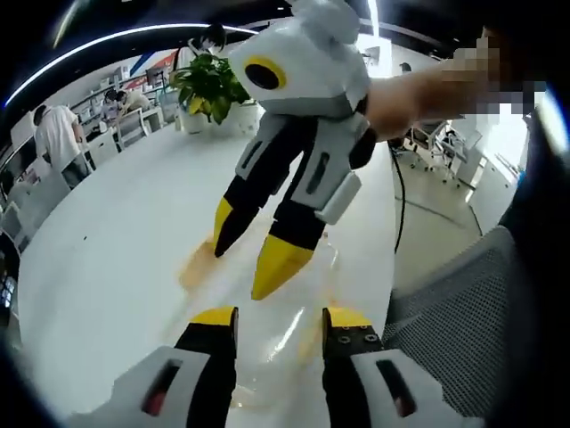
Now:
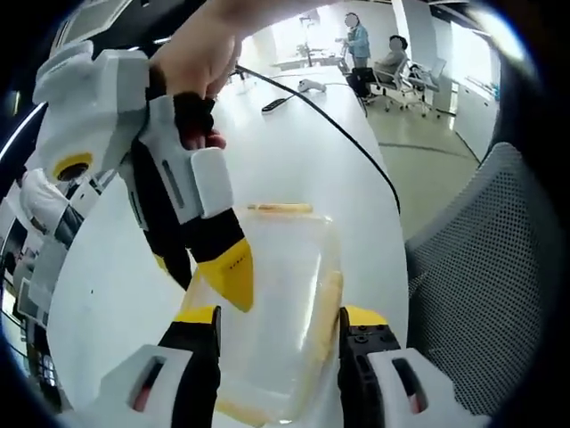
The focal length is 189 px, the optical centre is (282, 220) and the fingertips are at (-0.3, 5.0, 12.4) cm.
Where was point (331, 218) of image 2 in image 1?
[338, 249]
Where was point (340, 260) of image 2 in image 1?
[335, 286]
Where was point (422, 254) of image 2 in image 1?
[402, 305]
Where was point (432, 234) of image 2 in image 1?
[416, 290]
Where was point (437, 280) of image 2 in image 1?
[411, 329]
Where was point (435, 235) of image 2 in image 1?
[418, 292]
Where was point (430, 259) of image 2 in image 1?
[409, 310]
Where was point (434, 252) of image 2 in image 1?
[413, 306]
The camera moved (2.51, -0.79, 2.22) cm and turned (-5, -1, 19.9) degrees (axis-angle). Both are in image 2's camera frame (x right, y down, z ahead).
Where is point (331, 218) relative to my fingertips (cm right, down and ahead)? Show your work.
Match in image 1: (338, 249)
Lens distortion: small
Without the rotation = (338, 249) rotated by (5, 1, -19.9) degrees = (345, 211)
Parallax in x = 345 - 331 = 14 px
Pixels from centre = 345 - 282 = 63 px
Depth = (focal length * move right - pixels from centre * move ahead) / parallax = (189 * 2.51 - 63 * 2.22) / 14 = (474.39 - 139.86) / 14 = 334.53 / 14 = 23.9 cm
Right of the camera ≈ 6.4 cm
Down from the camera ≈ -0.4 cm
From the fingertips = (right, down, depth) - fingertips = (6.4, -0.4, 23.9) - (-0.3, 5.0, 12.4) = (6.7, -5.4, 11.5) cm
Would the fingertips close on that exact spot? no
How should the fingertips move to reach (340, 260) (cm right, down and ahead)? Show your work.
Match in image 1: (335, 286)
Lens distortion: too large to triangulate
Depth ≈ 20.4 cm
Right of the camera ≈ 6.6 cm
Down from the camera ≈ 4.5 cm
From the fingertips = (right, down, depth) - fingertips = (6.6, 4.5, 20.4) - (-0.3, 5.0, 12.4) = (6.9, -0.5, 8.0) cm
Would the fingertips close on that exact spot? no
